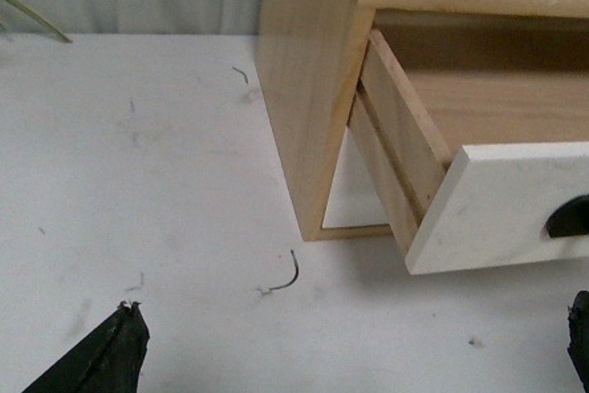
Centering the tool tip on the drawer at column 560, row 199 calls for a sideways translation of 0.110 m right.
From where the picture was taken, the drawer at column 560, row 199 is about 0.235 m away.
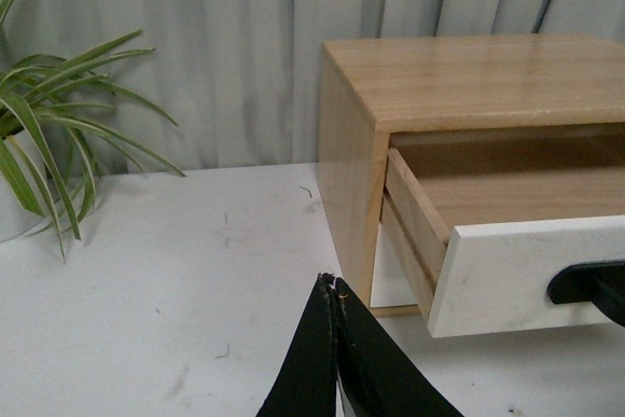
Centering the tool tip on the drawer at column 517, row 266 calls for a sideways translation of 0.116 m right.
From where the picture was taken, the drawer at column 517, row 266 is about 0.224 m away.
